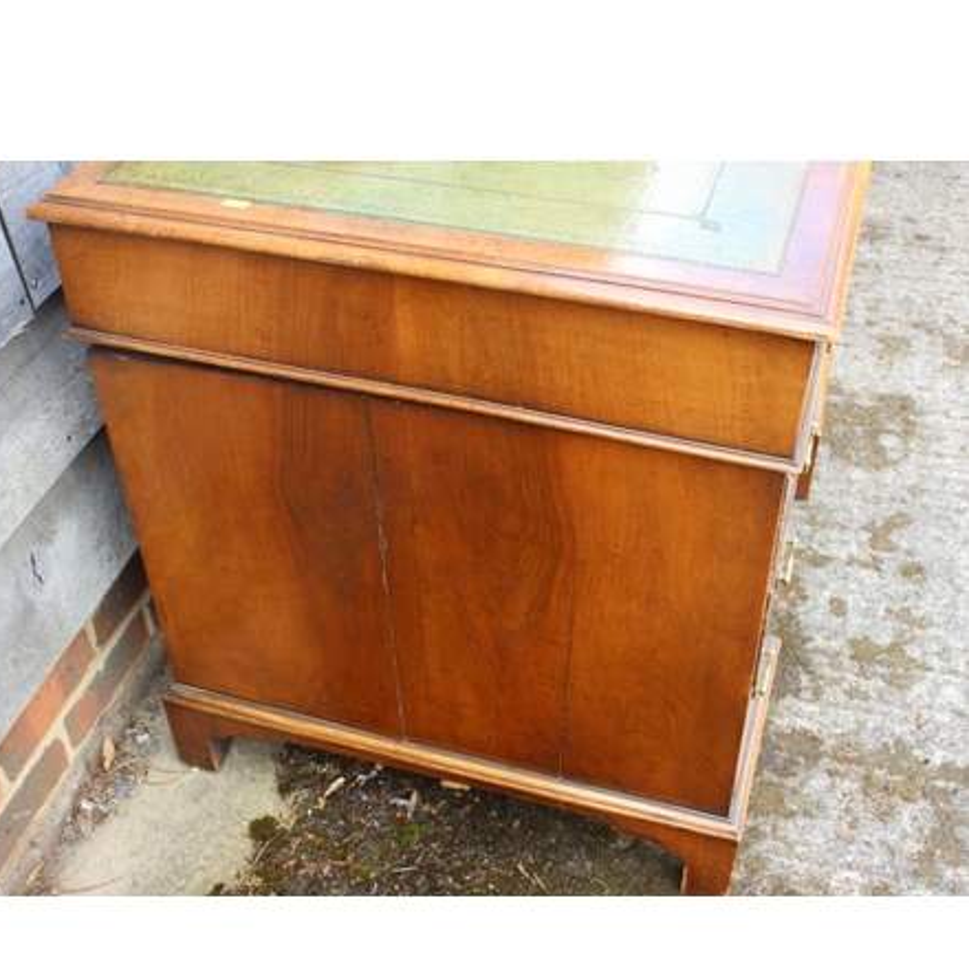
Question: Which would the camera see as farther away: the brick near column 18, row 815 or the green leather desk top near column 531, row 201?
Answer: the brick

